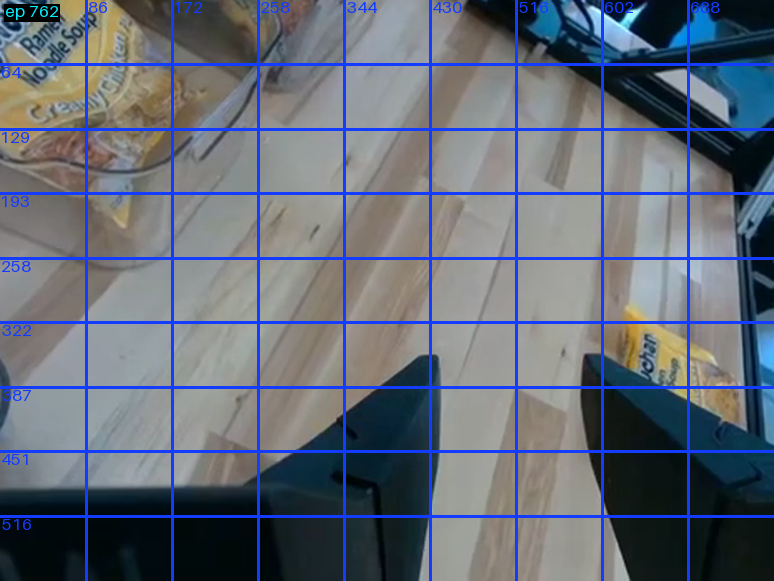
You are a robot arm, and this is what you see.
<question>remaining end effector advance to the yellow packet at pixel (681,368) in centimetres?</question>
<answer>29.6</answer>
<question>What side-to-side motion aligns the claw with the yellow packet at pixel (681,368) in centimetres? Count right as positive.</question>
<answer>17.0</answer>
